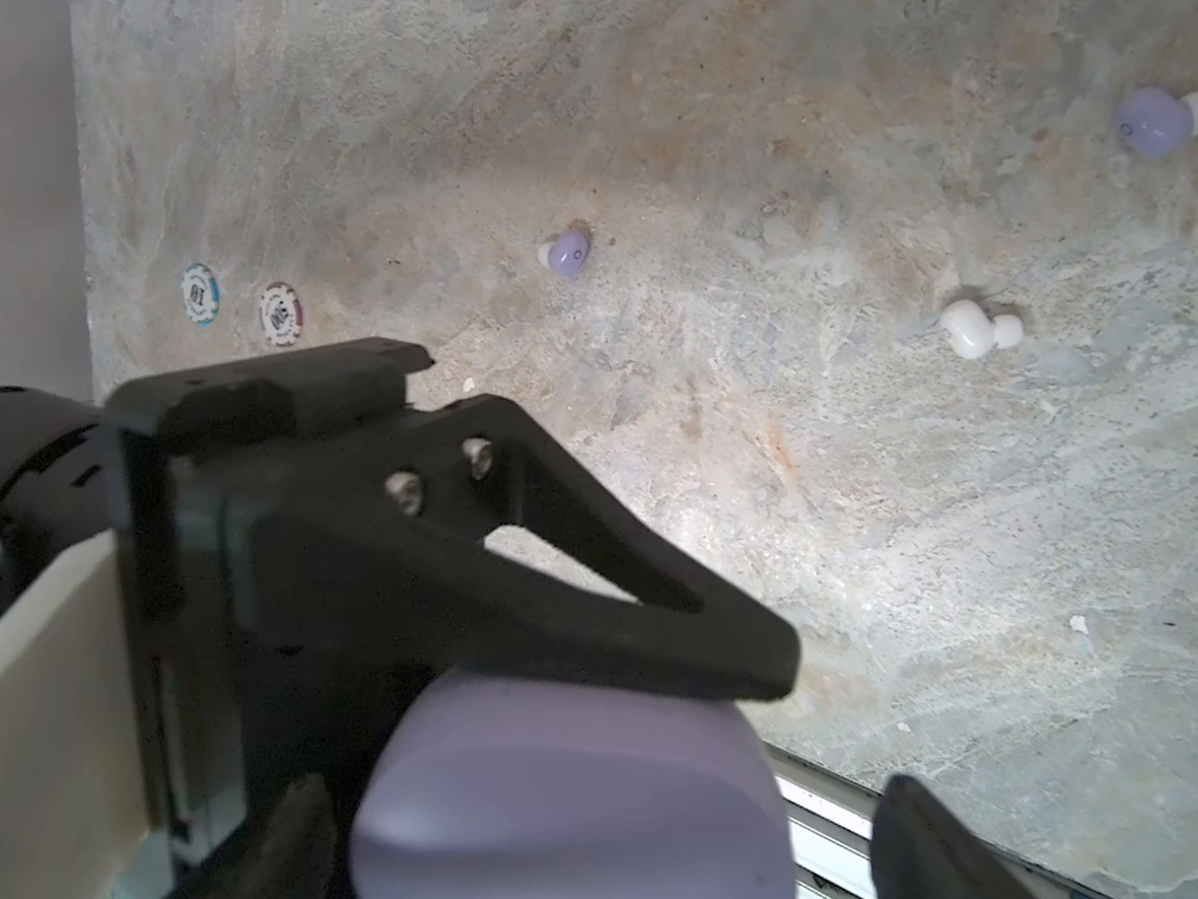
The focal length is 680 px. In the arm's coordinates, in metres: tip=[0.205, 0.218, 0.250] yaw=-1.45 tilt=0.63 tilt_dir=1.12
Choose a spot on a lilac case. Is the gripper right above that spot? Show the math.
Lilac case: pixel (563, 822)
Going straight down, the gripper lands at: (578, 818)
Gap right in the image ≈ 0.002 m
Gap up in the image ≈ 0.006 m
Image right, in the arm's axes = (cos(yaw), sin(yaw)) = (cos(-1.45), sin(-1.45)) = (0.121, -0.993)
Image up, in the arm's axes = (-sin(yaw), cos(yaw)) = (0.993, 0.121)
Move = gap right · image right + gap up · image up = 0.002 · (0.121, -0.993) + 0.006 · (0.993, 0.121) = (0.006, -0.001) m
Goal = tip + move = (0.205, 0.218) + (0.006, -0.001) = (0.211, 0.217) m
Distance to move = √(0.006² + (-0.001)²) = 0.006 m
Lined up (within 0.02 m)? 0.006 < 0.02, so yes
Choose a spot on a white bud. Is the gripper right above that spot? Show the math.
White bud: pixel (979, 325)
Going straight down, the gripper lands at: (578, 818)
Gap right in the image ≈ 0.040 m
Gap up in the image ≈ 0.063 m
Image right, in the arm's axes = (cos(yaw), sin(yaw)) = (cos(-1.45), sin(-1.45)) = (0.121, -0.993)
Image up, in the arm's axes = (-sin(yaw), cos(yaw)) = (0.993, 0.121)
Move = gap right · image right + gap up · image up = 0.040 · (0.121, -0.993) + 0.063 · (0.993, 0.121) = (0.067, -0.032) m
Goal = tip + move = (0.205, 0.218) + (0.067, -0.032) = (0.272, 0.186) m
Distance to move = √(0.067² + (-0.032)²) = 0.074 m
Lined up (within 0.02 m)? 0.074 ≥ 0.02, so no
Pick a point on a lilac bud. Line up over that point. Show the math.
Lilac bud: pixel (1156, 122)
Going straight down, the gripper lands at: (578, 818)
Gap right in the image ≈ 0.086 m
Gap up in the image ≈ 0.124 m
Image right, in the arm's axes = (cos(yaw), sin(yaw)) = (cos(-1.45), sin(-1.45)) = (0.121, -0.993)
Image up, in the arm's axes = (-sin(yaw), cos(yaw)) = (0.993, 0.121)
Move = gap right · image right + gap up · image up = 0.086 · (0.121, -0.993) + 0.124 · (0.993, 0.121) = (0.134, -0.070) m
Goal = tip + move = (0.205, 0.218) + (0.134, -0.070) = (0.339, 0.148) m
Distance to move = √(0.134² + (-0.070)²) = 0.151 m
Lined up before moving (within 0.02 m)? 0.151 ≥ 0.02, so no
